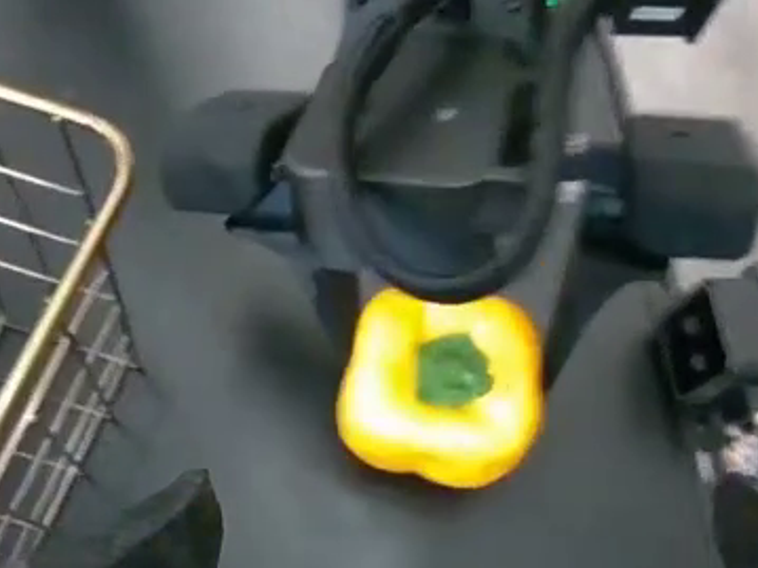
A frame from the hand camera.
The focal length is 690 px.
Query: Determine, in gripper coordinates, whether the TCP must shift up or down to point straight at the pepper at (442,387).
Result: Down.
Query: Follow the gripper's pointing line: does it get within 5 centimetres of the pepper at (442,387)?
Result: Yes
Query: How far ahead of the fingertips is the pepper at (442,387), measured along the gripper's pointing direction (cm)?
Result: About 12.9 centimetres.
